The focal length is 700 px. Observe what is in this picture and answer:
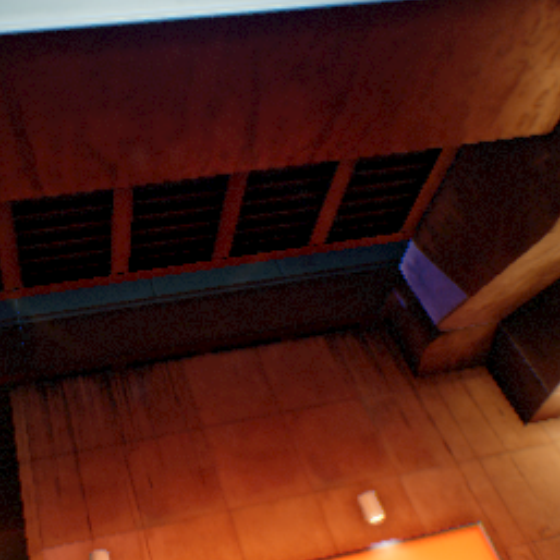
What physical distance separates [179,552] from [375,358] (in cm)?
541

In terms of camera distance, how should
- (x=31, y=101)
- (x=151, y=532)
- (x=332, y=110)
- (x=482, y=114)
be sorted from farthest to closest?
(x=151, y=532) → (x=482, y=114) → (x=332, y=110) → (x=31, y=101)

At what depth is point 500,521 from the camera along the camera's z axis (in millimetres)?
12429

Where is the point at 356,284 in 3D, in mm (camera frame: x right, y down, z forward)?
(1459, 68, 15487)

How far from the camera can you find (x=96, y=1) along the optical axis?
21.8 feet

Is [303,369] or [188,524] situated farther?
[303,369]

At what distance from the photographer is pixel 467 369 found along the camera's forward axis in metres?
14.4

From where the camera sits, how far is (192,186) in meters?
10.8

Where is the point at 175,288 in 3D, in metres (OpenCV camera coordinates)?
(-2.26, 0.17, 14.40)

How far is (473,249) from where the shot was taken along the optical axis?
11765 millimetres

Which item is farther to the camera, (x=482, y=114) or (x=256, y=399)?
(x=256, y=399)

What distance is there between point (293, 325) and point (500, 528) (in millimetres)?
4914

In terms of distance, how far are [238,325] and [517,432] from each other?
530cm

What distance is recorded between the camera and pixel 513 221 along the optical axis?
1085 cm

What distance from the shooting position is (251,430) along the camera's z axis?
12.6 meters

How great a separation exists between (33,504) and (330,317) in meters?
6.90

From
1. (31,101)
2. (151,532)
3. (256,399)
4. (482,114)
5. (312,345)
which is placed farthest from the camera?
(312,345)

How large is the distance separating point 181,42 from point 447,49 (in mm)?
3146

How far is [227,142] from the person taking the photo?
319 inches

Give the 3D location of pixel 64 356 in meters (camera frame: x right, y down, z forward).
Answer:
(-4.16, 1.46, 12.82)

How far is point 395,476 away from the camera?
41.2 feet

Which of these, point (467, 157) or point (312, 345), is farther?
point (312, 345)

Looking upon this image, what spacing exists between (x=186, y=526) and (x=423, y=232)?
21.1ft
